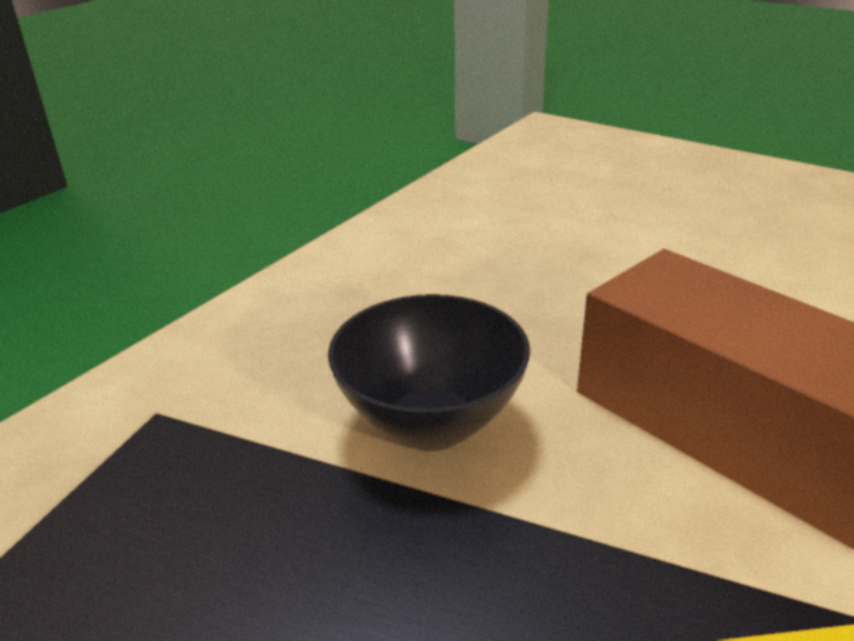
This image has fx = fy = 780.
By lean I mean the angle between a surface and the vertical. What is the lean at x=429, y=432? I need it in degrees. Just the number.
26
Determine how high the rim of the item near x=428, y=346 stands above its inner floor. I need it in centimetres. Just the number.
4
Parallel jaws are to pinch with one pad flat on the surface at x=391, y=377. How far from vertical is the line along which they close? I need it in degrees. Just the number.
53
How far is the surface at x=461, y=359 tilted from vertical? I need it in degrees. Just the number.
34
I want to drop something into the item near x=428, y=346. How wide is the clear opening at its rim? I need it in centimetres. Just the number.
9
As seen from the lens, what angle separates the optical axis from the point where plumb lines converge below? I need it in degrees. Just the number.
57
